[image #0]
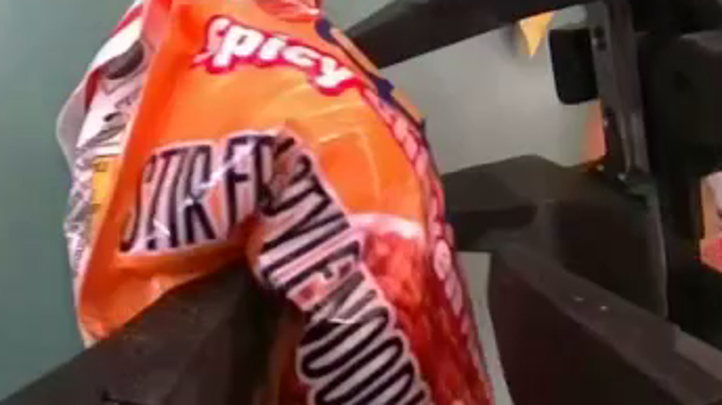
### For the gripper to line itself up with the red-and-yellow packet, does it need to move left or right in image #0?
Left.

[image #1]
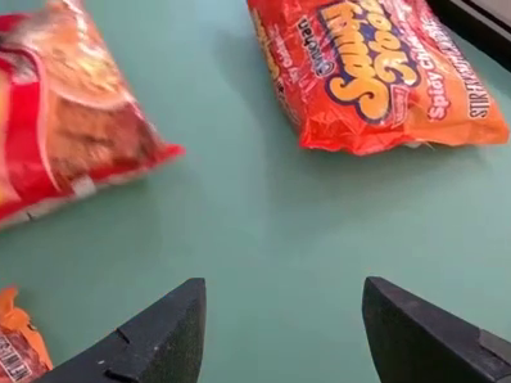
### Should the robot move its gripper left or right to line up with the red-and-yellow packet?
Right.

